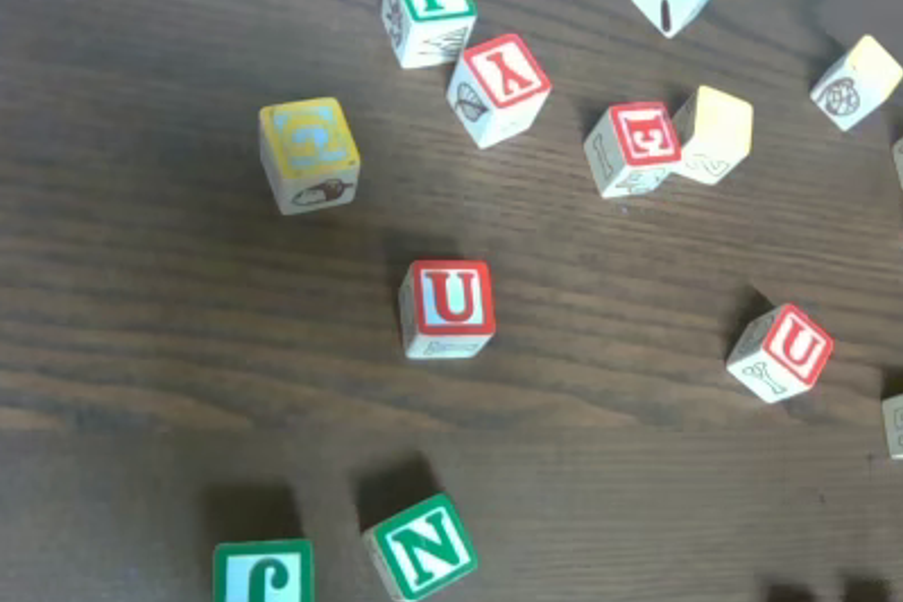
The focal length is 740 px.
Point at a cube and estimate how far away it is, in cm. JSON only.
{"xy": [856, 87], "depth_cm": 38.9}
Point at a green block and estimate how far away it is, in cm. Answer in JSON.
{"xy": [424, 551], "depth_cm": 25.5}
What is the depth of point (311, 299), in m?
0.292
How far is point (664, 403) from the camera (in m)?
0.335
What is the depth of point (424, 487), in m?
0.291
